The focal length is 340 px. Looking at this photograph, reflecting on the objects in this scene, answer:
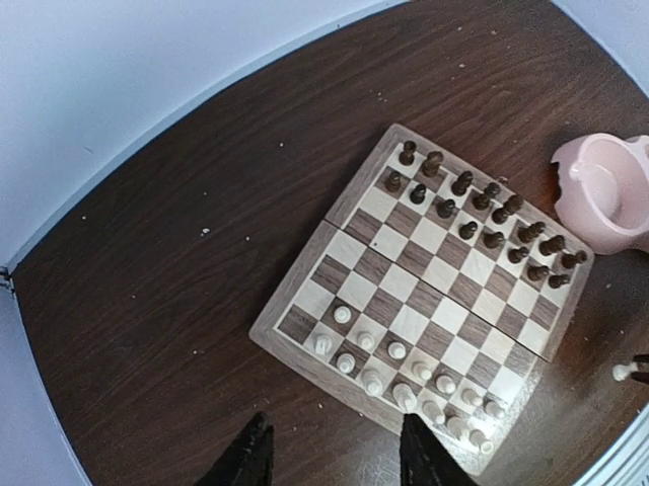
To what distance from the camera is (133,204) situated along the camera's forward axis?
0.403 m

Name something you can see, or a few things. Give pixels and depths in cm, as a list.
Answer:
- pink bowl (603, 192): 35.7 cm
- board (406, 284): 33.1 cm

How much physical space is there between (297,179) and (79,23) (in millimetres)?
320

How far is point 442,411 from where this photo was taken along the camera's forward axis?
30.2 centimetres

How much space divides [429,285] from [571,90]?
39.6cm

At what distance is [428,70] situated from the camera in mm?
414

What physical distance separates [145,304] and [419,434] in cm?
38.8

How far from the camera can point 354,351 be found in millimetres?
322

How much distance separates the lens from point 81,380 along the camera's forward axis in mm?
357

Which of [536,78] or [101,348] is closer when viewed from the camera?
[101,348]

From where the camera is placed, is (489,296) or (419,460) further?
(489,296)

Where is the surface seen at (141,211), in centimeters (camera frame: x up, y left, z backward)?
(5.6, 25.3, -39.9)

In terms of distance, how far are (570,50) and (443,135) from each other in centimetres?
33.6

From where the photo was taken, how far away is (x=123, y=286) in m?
0.380

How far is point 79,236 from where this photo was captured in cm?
40.2

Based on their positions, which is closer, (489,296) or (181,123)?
(489,296)

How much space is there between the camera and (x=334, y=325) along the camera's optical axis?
0.328m

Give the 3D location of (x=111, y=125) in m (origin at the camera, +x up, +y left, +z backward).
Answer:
(0.178, 0.309, -0.383)
